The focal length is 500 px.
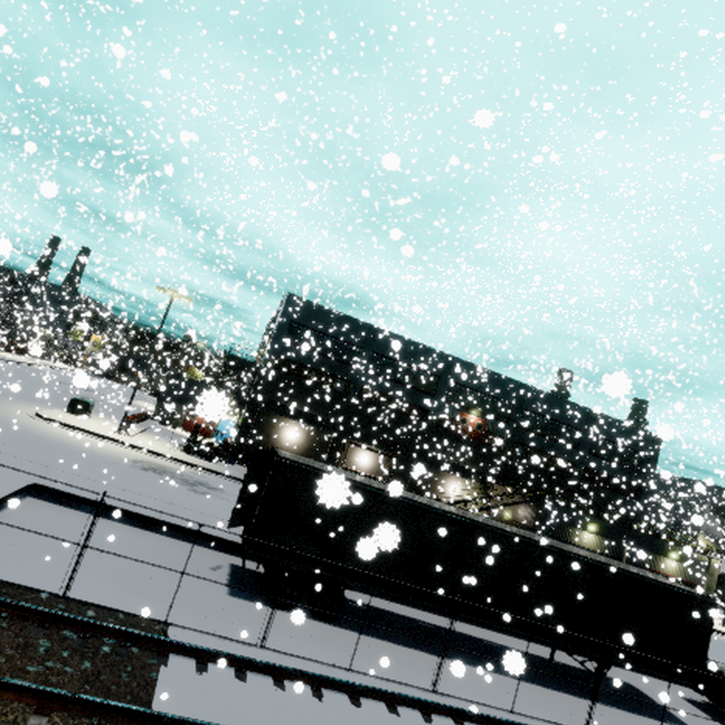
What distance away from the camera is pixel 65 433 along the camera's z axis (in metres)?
26.7

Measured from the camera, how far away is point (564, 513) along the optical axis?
41.1 metres

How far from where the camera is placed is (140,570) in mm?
13207

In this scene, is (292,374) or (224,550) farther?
(292,374)

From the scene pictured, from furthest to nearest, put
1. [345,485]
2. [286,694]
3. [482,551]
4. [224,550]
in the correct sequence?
[224,550] → [482,551] → [286,694] → [345,485]

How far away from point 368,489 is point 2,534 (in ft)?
32.0

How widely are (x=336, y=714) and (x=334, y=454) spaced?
1385 inches

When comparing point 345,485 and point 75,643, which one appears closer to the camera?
point 345,485

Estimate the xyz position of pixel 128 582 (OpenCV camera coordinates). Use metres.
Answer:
(-5.88, 5.51, 12.21)

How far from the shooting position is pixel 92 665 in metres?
7.82

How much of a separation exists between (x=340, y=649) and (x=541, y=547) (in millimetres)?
7023

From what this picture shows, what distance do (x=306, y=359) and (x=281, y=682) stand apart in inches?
1399

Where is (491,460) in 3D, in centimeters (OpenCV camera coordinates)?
(1196, 928, 4851)

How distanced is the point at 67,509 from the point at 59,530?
2050mm

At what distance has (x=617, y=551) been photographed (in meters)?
42.2

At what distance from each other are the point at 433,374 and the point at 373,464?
398 inches

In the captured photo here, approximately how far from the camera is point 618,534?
42336 millimetres

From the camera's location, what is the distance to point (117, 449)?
27604mm

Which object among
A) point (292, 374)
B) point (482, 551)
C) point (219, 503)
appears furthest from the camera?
point (292, 374)

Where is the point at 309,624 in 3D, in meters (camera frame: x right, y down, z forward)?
(-1.51, 7.20, 13.86)

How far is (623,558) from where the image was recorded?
4231 centimetres

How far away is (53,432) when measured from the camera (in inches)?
1022

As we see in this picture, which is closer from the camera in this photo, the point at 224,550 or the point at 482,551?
the point at 482,551
